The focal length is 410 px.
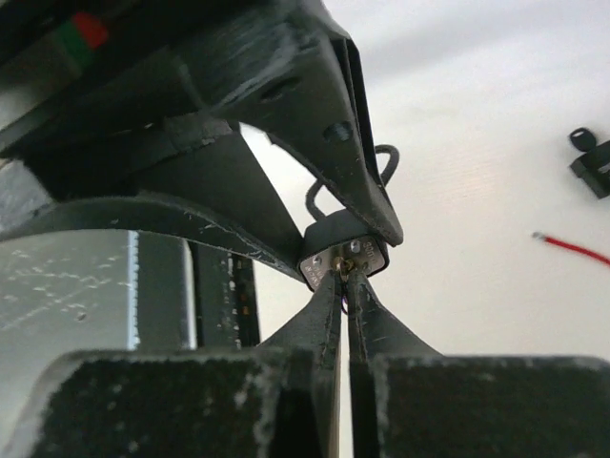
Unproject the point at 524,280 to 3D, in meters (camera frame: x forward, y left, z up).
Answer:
(0.396, -0.223, -0.052)

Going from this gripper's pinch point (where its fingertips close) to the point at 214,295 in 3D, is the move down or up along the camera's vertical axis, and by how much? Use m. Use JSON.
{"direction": "down", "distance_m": 0.057}

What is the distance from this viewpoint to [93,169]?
0.09 meters

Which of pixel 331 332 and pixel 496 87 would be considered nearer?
pixel 331 332

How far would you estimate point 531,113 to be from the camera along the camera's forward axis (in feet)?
1.51

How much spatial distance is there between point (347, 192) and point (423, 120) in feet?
1.36

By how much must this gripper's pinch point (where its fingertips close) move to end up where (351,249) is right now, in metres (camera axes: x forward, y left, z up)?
(0.002, -0.003, 0.011)

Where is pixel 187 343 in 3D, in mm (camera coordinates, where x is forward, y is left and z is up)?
(461, 127, -124)

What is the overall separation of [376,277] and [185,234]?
0.34 m

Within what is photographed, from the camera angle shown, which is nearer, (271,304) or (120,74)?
(120,74)

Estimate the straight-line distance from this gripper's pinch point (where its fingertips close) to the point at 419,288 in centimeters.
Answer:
29.6

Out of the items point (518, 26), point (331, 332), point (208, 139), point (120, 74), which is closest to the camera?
point (120, 74)

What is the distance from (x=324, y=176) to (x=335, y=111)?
0.03 meters

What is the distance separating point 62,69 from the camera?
68 millimetres

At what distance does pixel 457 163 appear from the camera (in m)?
0.46

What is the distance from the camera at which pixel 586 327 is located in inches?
14.36

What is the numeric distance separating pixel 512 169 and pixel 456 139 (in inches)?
2.91

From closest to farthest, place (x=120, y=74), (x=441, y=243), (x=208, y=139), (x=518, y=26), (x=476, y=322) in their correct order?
(x=120, y=74)
(x=208, y=139)
(x=476, y=322)
(x=441, y=243)
(x=518, y=26)

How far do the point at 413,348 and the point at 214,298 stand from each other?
1.378 ft

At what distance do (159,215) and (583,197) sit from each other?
45.1cm

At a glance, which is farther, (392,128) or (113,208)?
(392,128)

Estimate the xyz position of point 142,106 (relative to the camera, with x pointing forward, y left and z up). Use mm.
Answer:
(86, 33, 25)

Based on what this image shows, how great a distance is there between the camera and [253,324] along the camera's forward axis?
18.04 inches

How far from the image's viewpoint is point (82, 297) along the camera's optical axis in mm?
518

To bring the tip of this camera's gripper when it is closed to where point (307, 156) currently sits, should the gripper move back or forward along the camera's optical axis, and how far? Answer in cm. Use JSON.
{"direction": "back", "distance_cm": 4.3}

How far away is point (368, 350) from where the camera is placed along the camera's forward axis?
0.256 ft

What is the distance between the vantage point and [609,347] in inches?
13.91
